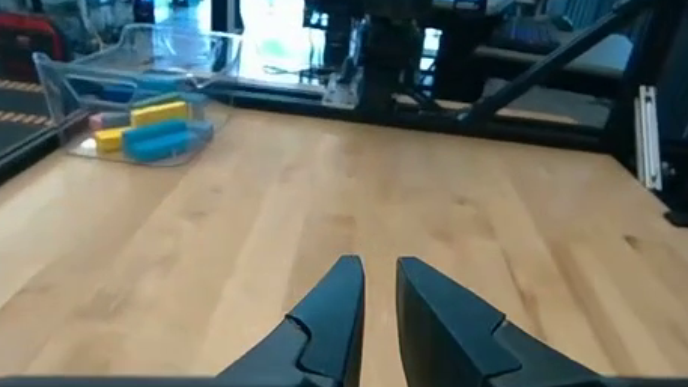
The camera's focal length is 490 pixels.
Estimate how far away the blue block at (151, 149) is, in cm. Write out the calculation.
True size ≈ 8.1 cm
Edges: (126, 154), (197, 141)
Apparent size = √((197 − 126)² + (154 − 141)²) = 72 px
Depth = focal length × true size / apparent size = 490 × 8.1 / 72 = 55.1 cm
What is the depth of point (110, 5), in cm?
412.5
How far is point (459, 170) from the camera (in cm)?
61.2
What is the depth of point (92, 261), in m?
0.382
